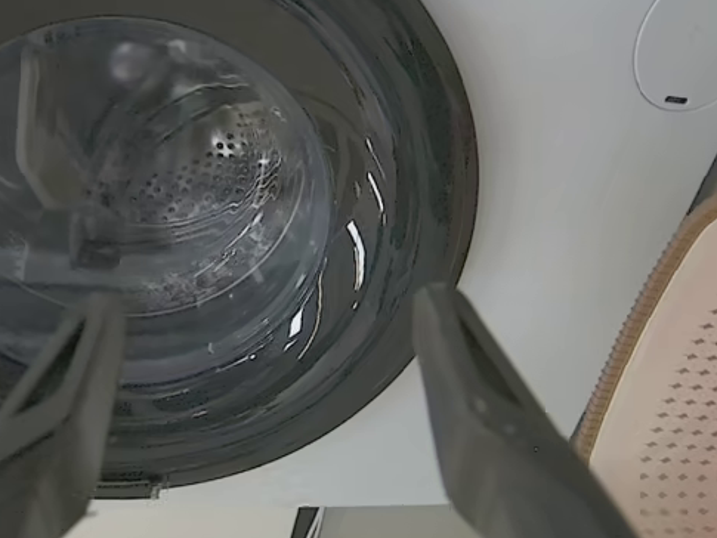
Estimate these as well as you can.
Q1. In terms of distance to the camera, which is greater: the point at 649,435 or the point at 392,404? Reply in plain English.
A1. The point at 392,404 lies farther out.

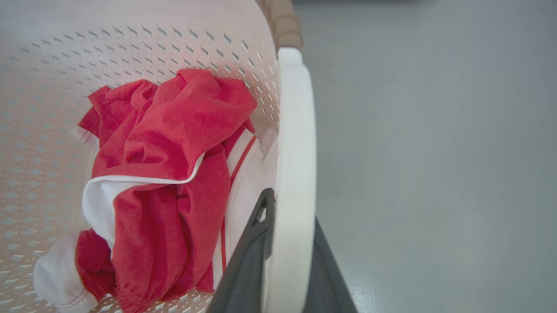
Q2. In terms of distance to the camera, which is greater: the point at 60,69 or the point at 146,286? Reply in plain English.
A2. The point at 60,69 lies farther out.

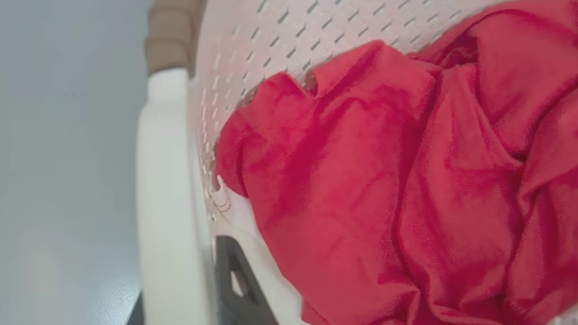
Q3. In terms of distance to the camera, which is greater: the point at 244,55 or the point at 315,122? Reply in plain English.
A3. The point at 315,122 lies farther out.

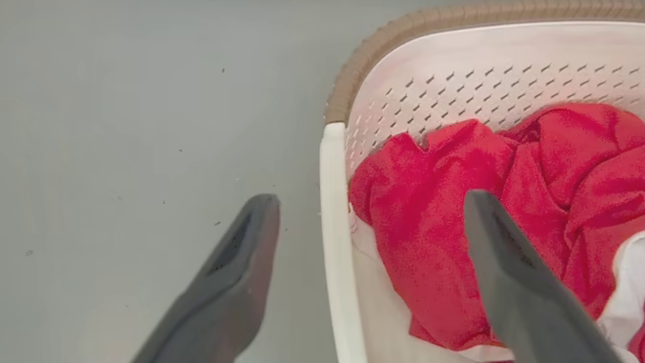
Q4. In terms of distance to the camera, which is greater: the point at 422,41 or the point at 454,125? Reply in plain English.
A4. The point at 454,125 lies farther out.

